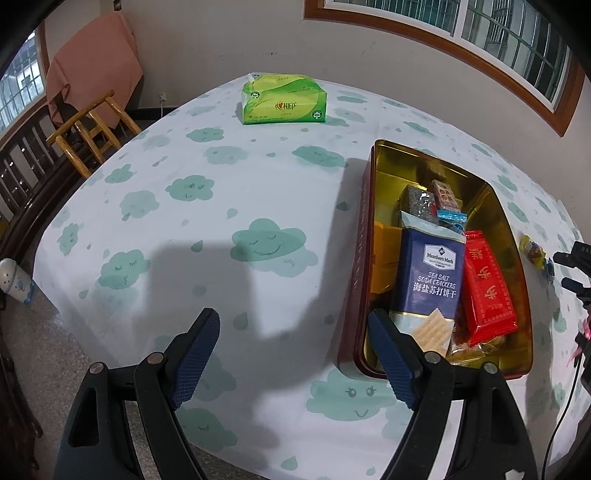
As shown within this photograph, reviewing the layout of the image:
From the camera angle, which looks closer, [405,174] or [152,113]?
[405,174]

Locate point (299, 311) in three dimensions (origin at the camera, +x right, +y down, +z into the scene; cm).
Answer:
(0.4, 4.6, 16.9)

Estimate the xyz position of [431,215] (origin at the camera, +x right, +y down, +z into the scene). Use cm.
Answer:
(13.5, -3.5, 19.3)

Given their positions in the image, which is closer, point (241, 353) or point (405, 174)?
point (241, 353)

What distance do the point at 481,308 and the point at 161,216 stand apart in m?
0.31

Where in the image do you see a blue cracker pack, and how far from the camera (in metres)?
(428, 280), 0.136 metres

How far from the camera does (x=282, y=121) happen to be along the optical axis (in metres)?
0.32

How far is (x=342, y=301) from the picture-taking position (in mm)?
175

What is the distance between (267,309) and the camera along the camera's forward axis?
170 millimetres

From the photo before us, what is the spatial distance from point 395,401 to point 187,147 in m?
0.39

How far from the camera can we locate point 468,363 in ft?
0.44

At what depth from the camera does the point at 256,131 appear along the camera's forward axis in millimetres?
307

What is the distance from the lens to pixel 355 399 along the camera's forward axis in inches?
5.27

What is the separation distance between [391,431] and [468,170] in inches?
16.32

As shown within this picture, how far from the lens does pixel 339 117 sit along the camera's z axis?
35.0 cm

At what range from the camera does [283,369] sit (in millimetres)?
146

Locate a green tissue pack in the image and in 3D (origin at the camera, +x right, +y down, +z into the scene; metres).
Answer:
(284, 98), at (-0.015, -0.234, 0.292)

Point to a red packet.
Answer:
(487,288)

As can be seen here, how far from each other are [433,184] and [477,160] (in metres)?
0.27

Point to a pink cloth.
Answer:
(98, 58)

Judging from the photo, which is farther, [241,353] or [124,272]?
[124,272]

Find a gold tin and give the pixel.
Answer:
(495,206)
